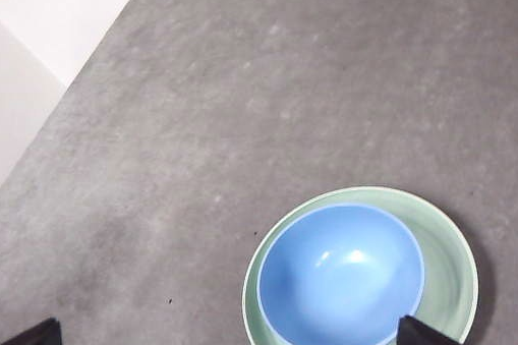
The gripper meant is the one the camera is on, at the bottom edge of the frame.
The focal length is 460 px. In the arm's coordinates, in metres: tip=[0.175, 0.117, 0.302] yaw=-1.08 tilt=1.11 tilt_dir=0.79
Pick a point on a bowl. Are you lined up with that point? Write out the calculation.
Bowl: at (340, 278)
Spot straight below the gripper: below the picture
Offset right in the picture ≈ -0.037 m
Offset up in the picture ≈ 0.166 m
Picture right, in the arm's axes = (cos(yaw), sin(yaw)) = (cos(-1.08), sin(-1.08)) = (0.471, -0.882)
Picture up, in the arm's axes = (-sin(yaw), cos(yaw)) = (0.882, 0.471)
Move = offset right * picture right + offset up * picture up = -0.037 * (0.471, -0.882) + 0.166 * (0.882, 0.471) = (0.129, 0.111) m
Goal = tip + move = (0.175, 0.117) + (0.129, 0.111) = (0.304, 0.228) m
Length of the move = sqrt(0.129^2 + 0.111^2) = 0.170 m
Lined up (within 0.02 m)? 0.170 >= 0.02, so no
